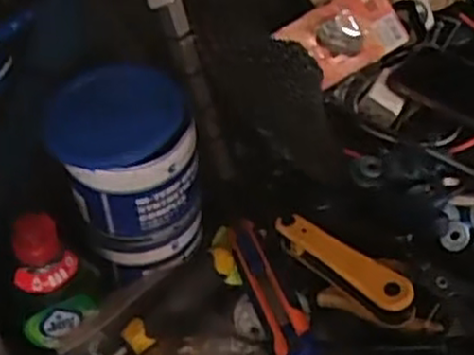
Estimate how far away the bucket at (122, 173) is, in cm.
58.7
